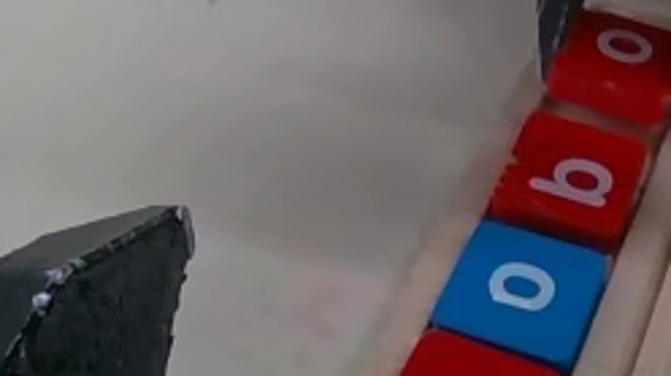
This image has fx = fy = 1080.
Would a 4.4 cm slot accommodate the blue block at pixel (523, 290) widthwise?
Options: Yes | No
Yes

